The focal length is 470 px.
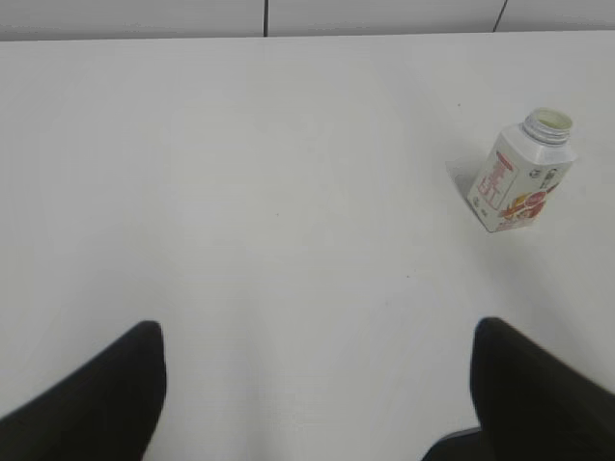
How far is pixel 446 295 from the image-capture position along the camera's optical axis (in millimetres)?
408

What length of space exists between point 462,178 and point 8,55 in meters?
0.568

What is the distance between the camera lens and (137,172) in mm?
475

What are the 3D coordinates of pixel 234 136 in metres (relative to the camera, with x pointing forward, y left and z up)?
(0.521, 0.081, 0.104)

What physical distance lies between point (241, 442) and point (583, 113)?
22.19 inches

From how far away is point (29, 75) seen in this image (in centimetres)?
56.6

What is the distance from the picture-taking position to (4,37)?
2.066 ft

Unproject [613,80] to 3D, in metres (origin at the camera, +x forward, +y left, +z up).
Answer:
(0.663, -0.428, 0.210)

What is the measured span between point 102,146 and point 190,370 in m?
0.272

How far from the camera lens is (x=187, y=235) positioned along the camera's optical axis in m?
0.428

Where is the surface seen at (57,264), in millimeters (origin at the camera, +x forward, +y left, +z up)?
(399, 208, -28)

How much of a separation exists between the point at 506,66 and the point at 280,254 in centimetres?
46.0

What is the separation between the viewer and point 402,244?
1.445 feet

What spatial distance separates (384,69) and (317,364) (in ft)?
1.406

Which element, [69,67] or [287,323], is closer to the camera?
[287,323]

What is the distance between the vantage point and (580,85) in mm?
645

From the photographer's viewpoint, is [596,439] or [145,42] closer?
[596,439]

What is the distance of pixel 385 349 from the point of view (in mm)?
372

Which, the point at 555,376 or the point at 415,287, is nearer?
the point at 555,376

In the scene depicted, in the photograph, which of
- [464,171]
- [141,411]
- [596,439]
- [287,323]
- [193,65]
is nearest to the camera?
[596,439]

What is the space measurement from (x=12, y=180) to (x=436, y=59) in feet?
1.772

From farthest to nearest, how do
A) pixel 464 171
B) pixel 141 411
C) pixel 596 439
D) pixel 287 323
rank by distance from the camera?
pixel 464 171 → pixel 287 323 → pixel 141 411 → pixel 596 439

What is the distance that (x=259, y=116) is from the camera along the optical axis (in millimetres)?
549
